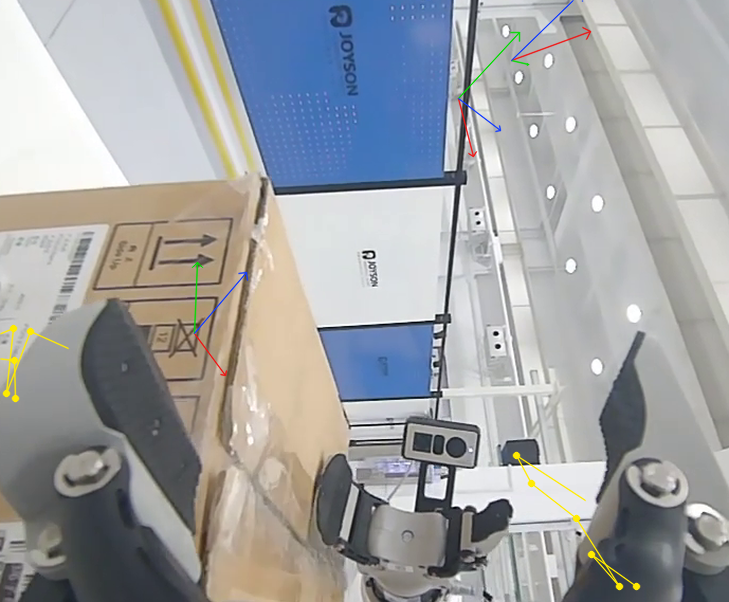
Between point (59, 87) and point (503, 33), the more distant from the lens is point (503, 33).
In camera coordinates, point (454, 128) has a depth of 2.39 m.
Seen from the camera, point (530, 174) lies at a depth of 9.67 m.
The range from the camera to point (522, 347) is 8.38 m.
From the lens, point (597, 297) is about 8.45 m away.
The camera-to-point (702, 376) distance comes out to 7.04 m.
